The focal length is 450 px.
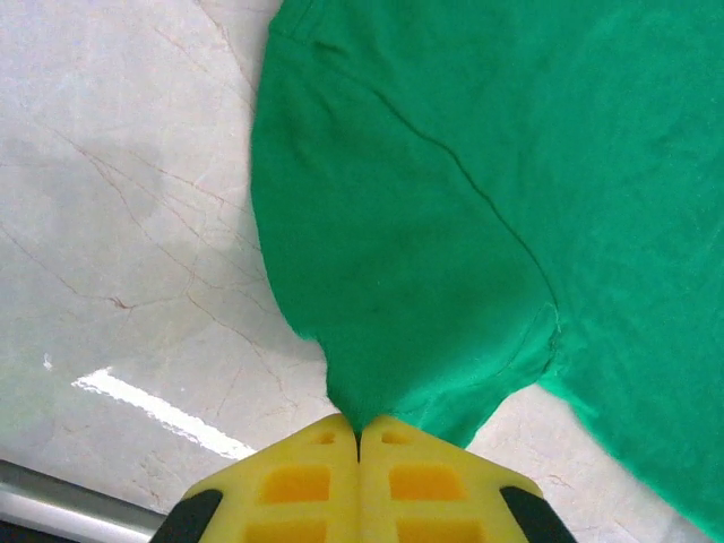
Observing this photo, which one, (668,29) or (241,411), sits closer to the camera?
(241,411)

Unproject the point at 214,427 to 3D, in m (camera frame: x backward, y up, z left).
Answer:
(-0.156, -0.054, 0.050)

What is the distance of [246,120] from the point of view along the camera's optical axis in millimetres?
142

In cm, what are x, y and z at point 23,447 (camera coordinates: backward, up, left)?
(-12.9, -5.1, 9.8)

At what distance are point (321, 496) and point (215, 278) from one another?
3.63 inches

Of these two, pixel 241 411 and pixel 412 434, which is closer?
pixel 412 434

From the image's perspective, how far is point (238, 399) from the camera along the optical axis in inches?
6.22

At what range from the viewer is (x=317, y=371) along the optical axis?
0.171 metres

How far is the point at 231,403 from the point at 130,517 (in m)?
0.049

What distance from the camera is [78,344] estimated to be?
131 mm

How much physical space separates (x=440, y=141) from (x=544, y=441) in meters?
0.175

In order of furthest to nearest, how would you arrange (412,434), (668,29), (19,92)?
(668,29)
(19,92)
(412,434)

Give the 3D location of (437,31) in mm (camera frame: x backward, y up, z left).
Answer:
(-171, 94, -32)

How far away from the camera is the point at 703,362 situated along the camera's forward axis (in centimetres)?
30.0

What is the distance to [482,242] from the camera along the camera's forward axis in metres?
0.195

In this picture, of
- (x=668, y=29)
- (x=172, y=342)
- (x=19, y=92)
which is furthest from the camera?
(x=668, y=29)

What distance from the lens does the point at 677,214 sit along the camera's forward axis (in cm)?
26.3

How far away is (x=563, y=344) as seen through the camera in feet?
0.768

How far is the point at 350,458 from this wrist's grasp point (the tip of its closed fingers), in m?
0.022

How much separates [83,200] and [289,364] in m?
0.086

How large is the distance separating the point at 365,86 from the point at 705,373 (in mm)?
308

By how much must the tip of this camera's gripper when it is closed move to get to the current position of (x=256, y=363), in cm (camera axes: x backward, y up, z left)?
(-6.6, 0.3, 3.6)

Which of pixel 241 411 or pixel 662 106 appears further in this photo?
pixel 662 106

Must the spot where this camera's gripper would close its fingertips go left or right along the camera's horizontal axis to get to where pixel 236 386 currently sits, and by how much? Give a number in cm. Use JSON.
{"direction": "left", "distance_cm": 4.3}

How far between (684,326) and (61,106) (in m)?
0.347

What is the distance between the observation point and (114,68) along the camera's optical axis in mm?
124

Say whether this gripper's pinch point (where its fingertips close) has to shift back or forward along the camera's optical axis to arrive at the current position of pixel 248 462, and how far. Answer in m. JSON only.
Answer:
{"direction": "back", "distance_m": 0.022}
